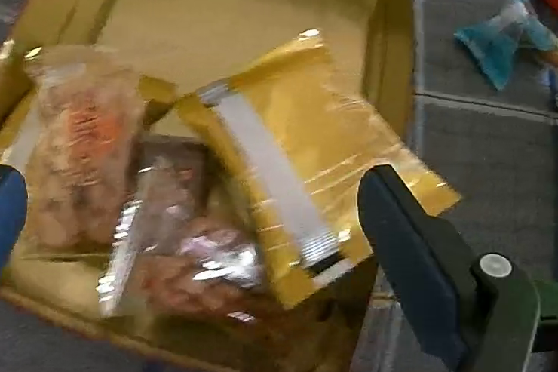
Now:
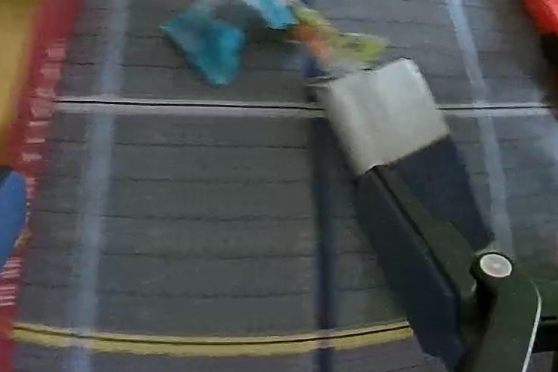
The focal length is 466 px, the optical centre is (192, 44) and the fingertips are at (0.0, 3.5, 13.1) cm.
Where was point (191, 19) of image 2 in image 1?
[481, 32]
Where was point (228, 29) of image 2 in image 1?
[510, 45]
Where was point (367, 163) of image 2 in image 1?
out of view
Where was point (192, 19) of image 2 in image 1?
[482, 32]
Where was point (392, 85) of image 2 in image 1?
out of view
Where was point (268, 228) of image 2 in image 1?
[530, 208]
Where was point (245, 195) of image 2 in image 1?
[515, 181]
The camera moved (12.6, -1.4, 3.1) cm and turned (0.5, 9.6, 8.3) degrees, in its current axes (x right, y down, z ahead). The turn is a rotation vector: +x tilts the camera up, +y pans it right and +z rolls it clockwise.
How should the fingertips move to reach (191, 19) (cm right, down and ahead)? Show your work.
Match in image 1: (481, 32)
Lens distortion: too large to triangulate
Depth by eye ≈ 23.1 cm
Right of the camera = (x − centre x) × depth ÷ focal length = (191 − 192) × 23.1 ÷ 466 = 0.0 cm
Down from the camera = (y − centre y) × depth ÷ focal length = (19 − 44) × 23.1 ÷ 466 = -1.2 cm
From the fingertips = (right, down, depth) − fingertips = (0.0, -1.2, 23.1) − (0.0, 3.5, 13.1) = (0.0, -4.7, 10.0) cm
Would the fingertips close on that exact spot? no
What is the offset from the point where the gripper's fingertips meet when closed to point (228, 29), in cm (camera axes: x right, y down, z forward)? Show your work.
Match in image 1: (510, 45)
Lens distortion: too large to triangulate
Depth by eye ≈ 22.0 cm
Right of the camera = (x − centre x) × depth ÷ focal length = (228 − 192) × 22.0 ÷ 466 = 1.7 cm
Down from the camera = (y − centre y) × depth ÷ focal length = (29 − 44) × 22.0 ÷ 466 = -0.7 cm
From the fingertips = (right, down, depth) − fingertips = (1.7, -0.7, 22.0) − (0.0, 3.5, 13.1) = (1.7, -4.2, 8.9) cm
Would the fingertips close on that exact spot? no
